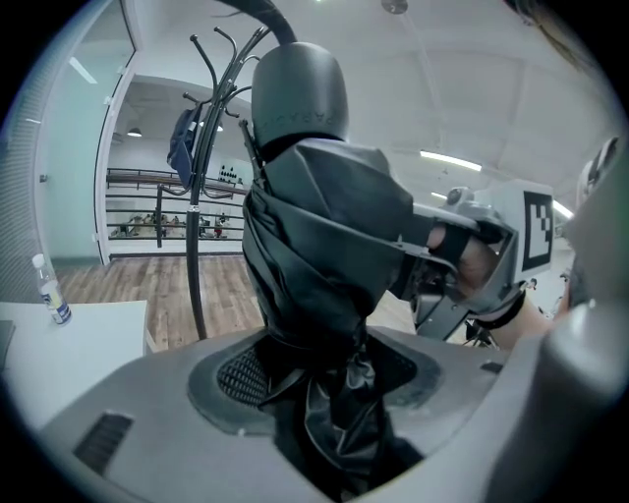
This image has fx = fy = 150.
Seen from the camera, pixel x=234, y=173 lies at a depth of 5.58 m.
Between the umbrella located at x=315, y=246 and pixel x=380, y=127, the one that lies farther from the camera is pixel x=380, y=127.
In the real scene, pixel x=211, y=187 and the umbrella located at x=315, y=246 are separated by 2.37 m, point to point.
The distance of pixel x=380, y=127 from pixel x=326, y=294 is about 4.40 m.
Looking at pixel x=231, y=271 and pixel x=235, y=321, what sits nearer the lens is pixel x=235, y=321.
The depth of pixel x=276, y=308 is 0.08 m.
The distance between the camera and pixel x=211, y=187 comes out to 1.71 m.
From the lens, pixel x=326, y=294 is about 0.08 m away.
